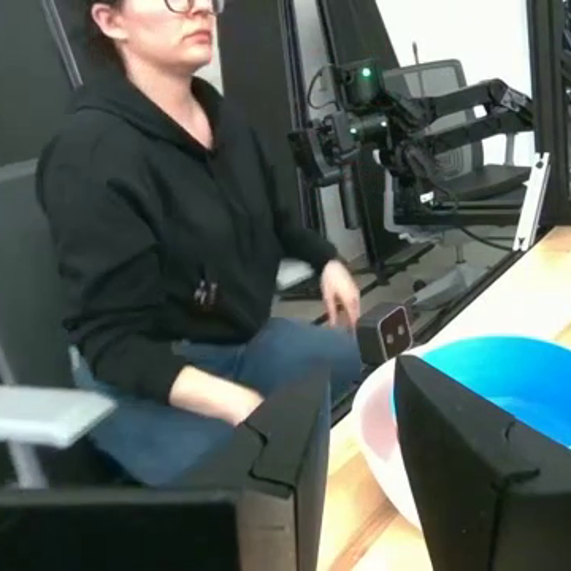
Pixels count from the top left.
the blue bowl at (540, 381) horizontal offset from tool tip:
right by 5.1 inches
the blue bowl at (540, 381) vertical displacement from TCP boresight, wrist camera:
down by 4.6 inches
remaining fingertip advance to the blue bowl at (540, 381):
7.6 inches
